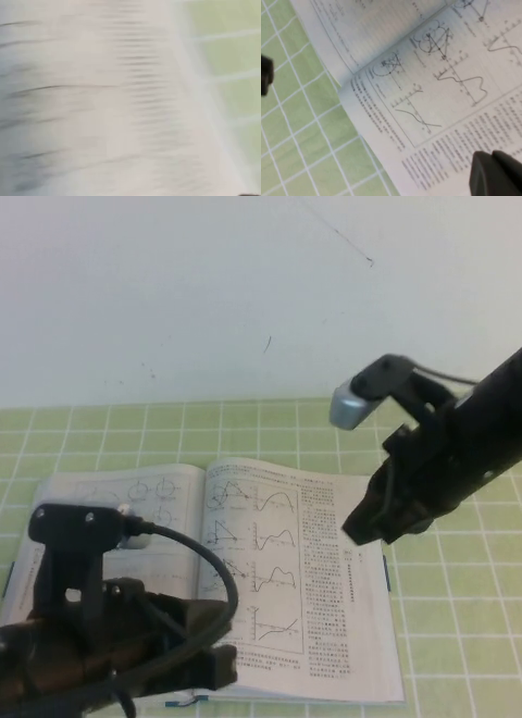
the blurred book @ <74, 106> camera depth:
10.0 inches
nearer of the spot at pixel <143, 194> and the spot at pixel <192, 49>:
The spot at pixel <143, 194>
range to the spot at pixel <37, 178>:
8.6 inches
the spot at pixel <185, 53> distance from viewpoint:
14.3 inches
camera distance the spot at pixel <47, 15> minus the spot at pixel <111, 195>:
1.5 inches
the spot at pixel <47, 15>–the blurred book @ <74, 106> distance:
2.7 inches
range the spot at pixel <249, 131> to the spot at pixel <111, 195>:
6.3 inches
